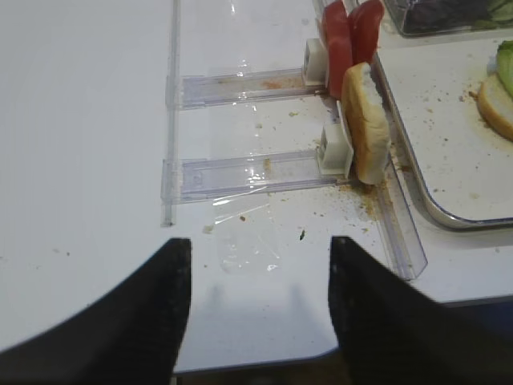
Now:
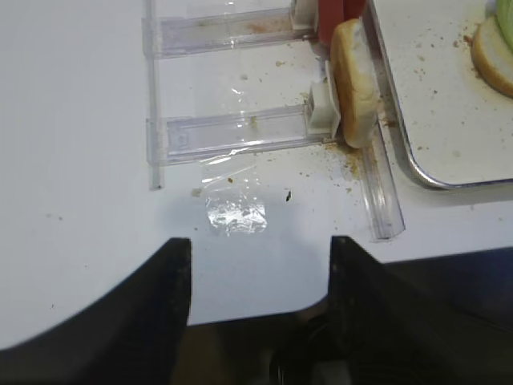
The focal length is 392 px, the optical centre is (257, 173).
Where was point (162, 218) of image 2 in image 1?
hidden
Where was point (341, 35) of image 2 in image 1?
[351, 75]
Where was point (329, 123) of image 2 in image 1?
[342, 163]
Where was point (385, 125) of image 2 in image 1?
[399, 169]
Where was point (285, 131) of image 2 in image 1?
[299, 173]
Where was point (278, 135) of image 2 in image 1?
[291, 177]
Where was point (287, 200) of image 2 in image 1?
[301, 239]
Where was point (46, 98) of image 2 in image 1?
[69, 142]
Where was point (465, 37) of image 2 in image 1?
[470, 93]
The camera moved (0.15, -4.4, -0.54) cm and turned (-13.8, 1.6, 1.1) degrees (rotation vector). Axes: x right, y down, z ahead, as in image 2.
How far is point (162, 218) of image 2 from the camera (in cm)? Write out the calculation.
Same point in image 1: hidden, so can't triangulate
Depth ≈ 30.4 cm
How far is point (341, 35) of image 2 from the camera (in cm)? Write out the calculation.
Same point in image 1: (351, 75)
Lens distortion: small
With the camera's turn undone = (351, 75) rotated by (13.8, -1.6, -1.1) degrees = (345, -35)
Shift in y = -35 - 35 = -70 px
Pixels from centre = -35 - 173 = -208 px
Depth = (focal length * move down - pixels from centre * move ahead) / shift = (392 * (-4.4) - (-208) * (-0.54)) / (-70) = (-1724.8 - 112.32) / (-70) = -1837.12 / (-70) = 26.2 cm
